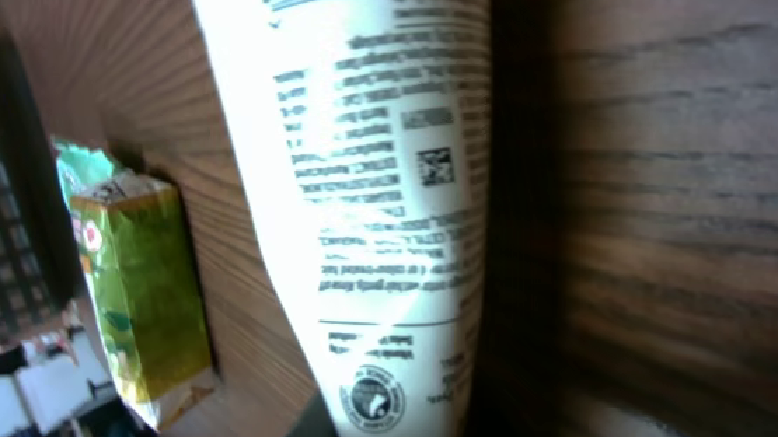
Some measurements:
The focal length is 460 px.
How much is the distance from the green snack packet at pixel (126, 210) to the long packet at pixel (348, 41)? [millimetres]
Estimated: 202 millimetres.
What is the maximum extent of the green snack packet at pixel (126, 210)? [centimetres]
Roughly 13.9 centimetres at its longest.
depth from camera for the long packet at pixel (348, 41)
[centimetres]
It's 6.0 centimetres away.
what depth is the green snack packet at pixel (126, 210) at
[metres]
Maybe 0.216 metres.
